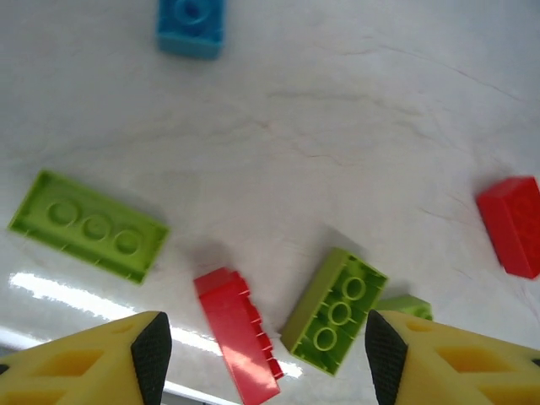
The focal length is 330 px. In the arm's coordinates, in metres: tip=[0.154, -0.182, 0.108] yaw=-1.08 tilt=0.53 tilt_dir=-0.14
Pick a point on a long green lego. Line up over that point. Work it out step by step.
Long green lego: at (89, 224)
Spot straight below the gripper: (210, 262)
Offset right in the picture ≈ -0.059 m
Offset up in the picture ≈ 0.024 m
Picture right, in the arm's axes = (cos(yaw), sin(yaw)) = (cos(-1.08), sin(-1.08)) = (0.471, -0.882)
Picture up, in the arm's axes = (-sin(yaw), cos(yaw)) = (0.882, 0.471)
Move = offset right × picture right + offset up × picture up = -0.059 × (0.471, -0.882) + 0.024 × (0.882, 0.471) = (-0.007, 0.063) m
Target = tip + move = (0.154, -0.182) + (-0.007, 0.063) = (0.147, -0.119) m
Distance to move = √((-0.007)² + 0.063²) = 0.063 m
Lined up before the move (within 0.02 m)? 0.063 ≥ 0.02, so no
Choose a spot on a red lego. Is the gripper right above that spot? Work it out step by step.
Red lego: at (236, 337)
Spot straight below the gripper: (210, 262)
Offset right in the picture ≈ 0.006 m
Offset up in the picture ≈ -0.031 m
Picture right, in the arm's axes = (cos(yaw), sin(yaw)) = (cos(-1.08), sin(-1.08)) = (0.471, -0.882)
Picture up, in the arm's axes = (-sin(yaw), cos(yaw)) = (0.882, 0.471)
Move = offset right × picture right + offset up × picture up = 0.006 × (0.471, -0.882) + (-0.031) × (0.882, 0.471) = (-0.025, -0.020) m
Target = tip + move = (0.154, -0.182) + (-0.025, -0.020) = (0.129, -0.202) m
Distance to move = √((-0.025)² + (-0.020)²) = 0.032 m
Lined up (within 0.02 m)? 0.032 ≥ 0.02, so no
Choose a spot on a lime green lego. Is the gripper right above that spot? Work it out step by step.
Lime green lego: at (335, 310)
Spot straight below the gripper: (210, 262)
Offset right in the picture ≈ 0.067 m
Offset up in the picture ≈ -0.030 m
Picture right, in the arm's axes = (cos(yaw), sin(yaw)) = (cos(-1.08), sin(-1.08)) = (0.471, -0.882)
Picture up, in the arm's axes = (-sin(yaw), cos(yaw)) = (0.882, 0.471)
Move = offset right × picture right + offset up × picture up = 0.067 × (0.471, -0.882) + (-0.030) × (0.882, 0.471) = (0.005, -0.073) m
Target = tip + move = (0.154, -0.182) + (0.005, -0.073) = (0.159, -0.255) m
Distance to move = √(0.005² + (-0.073)²) = 0.073 m
Lined up (within 0.02 m)? 0.073 ≥ 0.02, so no
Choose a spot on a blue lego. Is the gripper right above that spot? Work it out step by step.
Blue lego: at (191, 25)
Spot straight below the gripper: (210, 262)
Offset right in the picture ≈ -0.011 m
Offset up in the picture ≈ 0.117 m
Picture right, in the arm's axes = (cos(yaw), sin(yaw)) = (cos(-1.08), sin(-1.08)) = (0.471, -0.882)
Picture up, in the arm's axes = (-sin(yaw), cos(yaw)) = (0.882, 0.471)
Move = offset right × picture right + offset up × picture up = -0.011 × (0.471, -0.882) + 0.117 × (0.882, 0.471) = (0.098, 0.065) m
Target = tip + move = (0.154, -0.182) + (0.098, 0.065) = (0.252, -0.117) m
Distance to move = √(0.098² + 0.065²) = 0.118 m
Lined up (within 0.02 m)? 0.118 ≥ 0.02, so no
